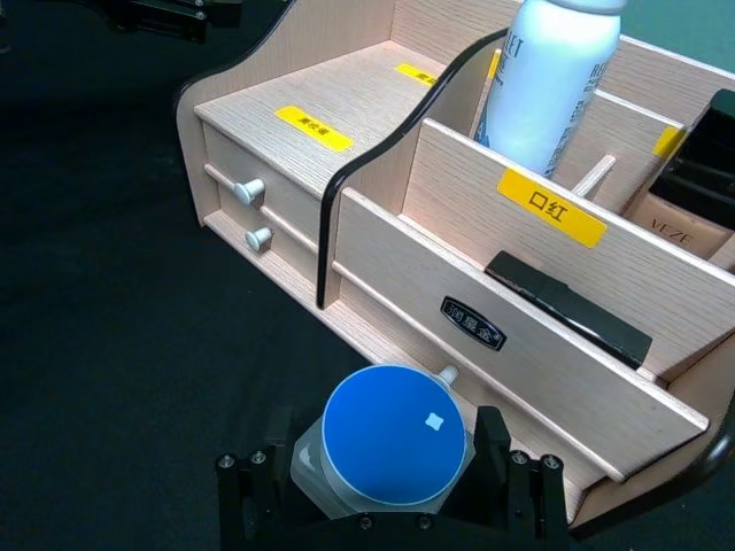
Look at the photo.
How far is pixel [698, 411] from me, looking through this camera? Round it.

roughly 16 cm

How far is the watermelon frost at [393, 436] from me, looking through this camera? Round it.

roughly 17 cm

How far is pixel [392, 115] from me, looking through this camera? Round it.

roughly 26 cm

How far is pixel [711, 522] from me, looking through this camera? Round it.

roughly 21 cm

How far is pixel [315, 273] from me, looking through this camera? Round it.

roughly 26 cm

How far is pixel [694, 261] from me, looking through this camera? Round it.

roughly 17 cm

